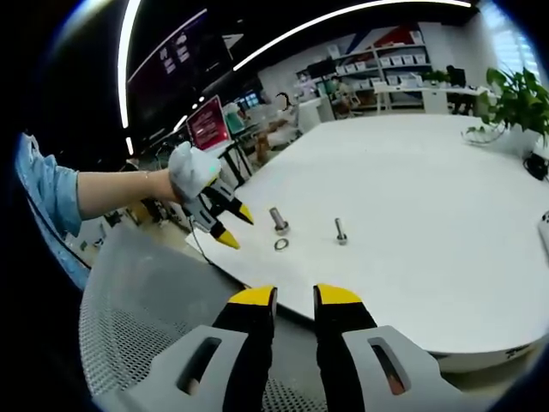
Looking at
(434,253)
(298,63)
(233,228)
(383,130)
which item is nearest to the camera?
(434,253)

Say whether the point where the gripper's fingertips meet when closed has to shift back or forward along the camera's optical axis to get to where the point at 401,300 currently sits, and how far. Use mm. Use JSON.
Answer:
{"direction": "forward", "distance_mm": 73}

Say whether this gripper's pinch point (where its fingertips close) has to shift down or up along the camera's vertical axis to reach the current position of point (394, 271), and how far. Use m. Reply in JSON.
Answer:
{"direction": "down", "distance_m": 0.051}

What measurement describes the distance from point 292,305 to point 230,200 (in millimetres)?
223

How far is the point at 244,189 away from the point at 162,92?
4.554 metres

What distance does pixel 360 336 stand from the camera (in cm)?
5.3

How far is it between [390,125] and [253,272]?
0.917 meters

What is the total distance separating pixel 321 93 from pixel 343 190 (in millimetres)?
4278

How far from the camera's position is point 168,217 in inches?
134.29

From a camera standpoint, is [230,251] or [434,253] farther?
[230,251]

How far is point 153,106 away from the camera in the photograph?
3204 millimetres

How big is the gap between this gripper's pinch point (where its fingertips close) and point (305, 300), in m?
0.175

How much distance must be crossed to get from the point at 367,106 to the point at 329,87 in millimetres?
1458

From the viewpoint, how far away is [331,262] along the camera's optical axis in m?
0.315

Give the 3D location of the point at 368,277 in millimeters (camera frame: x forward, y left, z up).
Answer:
(257, -132, -116)

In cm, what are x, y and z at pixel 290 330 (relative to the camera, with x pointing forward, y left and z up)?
(23.8, -0.5, -19.5)

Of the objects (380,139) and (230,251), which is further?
(380,139)

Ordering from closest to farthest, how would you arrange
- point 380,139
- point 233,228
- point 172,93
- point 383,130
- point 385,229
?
point 385,229 → point 233,228 → point 380,139 → point 383,130 → point 172,93

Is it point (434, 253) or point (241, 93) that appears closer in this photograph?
point (434, 253)

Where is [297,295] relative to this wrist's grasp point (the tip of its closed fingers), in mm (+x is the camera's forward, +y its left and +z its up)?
(155, -6, -98)

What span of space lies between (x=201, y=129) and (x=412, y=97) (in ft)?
16.168

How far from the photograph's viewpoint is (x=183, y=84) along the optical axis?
325.6 cm

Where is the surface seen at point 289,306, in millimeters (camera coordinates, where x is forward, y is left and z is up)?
(270, -4, -168)

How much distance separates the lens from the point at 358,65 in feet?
12.211

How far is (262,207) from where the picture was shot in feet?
1.882

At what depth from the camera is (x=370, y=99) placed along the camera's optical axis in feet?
13.658

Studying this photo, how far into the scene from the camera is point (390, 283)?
23.0 cm
